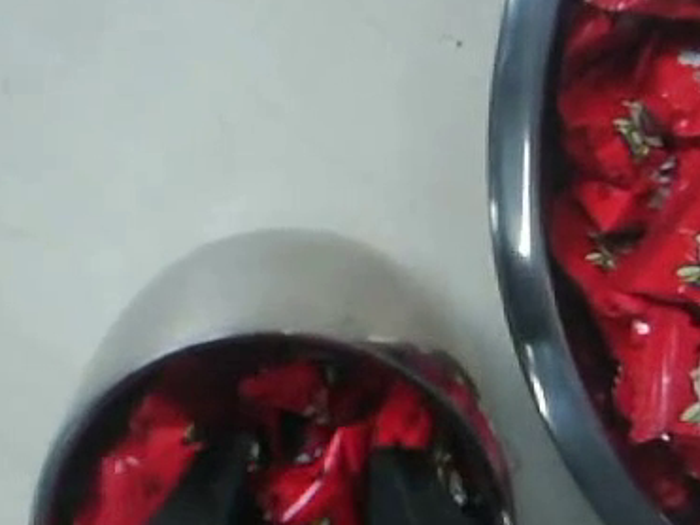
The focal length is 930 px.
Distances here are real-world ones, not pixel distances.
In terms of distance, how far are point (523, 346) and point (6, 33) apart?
0.123 metres

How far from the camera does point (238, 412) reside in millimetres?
136

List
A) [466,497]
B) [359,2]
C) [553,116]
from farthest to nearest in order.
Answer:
1. [359,2]
2. [553,116]
3. [466,497]

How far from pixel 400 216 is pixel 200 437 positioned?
84 mm

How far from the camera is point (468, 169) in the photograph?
7.85 inches

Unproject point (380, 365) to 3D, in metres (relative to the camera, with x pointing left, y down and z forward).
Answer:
(-0.004, 0.015, 0.137)

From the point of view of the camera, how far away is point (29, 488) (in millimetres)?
213

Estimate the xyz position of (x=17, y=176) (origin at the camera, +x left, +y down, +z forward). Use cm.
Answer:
(7.2, -1.9, 19.9)

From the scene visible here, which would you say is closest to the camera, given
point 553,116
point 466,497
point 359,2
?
point 466,497

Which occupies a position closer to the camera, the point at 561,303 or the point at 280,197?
the point at 561,303

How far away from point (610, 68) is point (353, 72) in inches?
2.03

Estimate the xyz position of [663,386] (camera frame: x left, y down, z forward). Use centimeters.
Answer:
(-5.9, 2.3, 17.8)

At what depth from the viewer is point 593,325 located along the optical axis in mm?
186

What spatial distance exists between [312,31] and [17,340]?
9.4cm

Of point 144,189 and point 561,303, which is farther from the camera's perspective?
point 144,189

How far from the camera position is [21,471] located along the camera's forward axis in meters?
0.212

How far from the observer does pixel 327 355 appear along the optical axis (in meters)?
0.137

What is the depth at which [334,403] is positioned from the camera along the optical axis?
13.8cm

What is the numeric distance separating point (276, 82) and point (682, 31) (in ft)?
0.260

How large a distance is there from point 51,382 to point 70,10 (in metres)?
0.082

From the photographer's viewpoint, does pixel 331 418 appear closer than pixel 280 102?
Yes

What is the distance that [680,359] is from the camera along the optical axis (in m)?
0.177

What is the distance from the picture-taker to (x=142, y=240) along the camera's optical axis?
0.202 meters
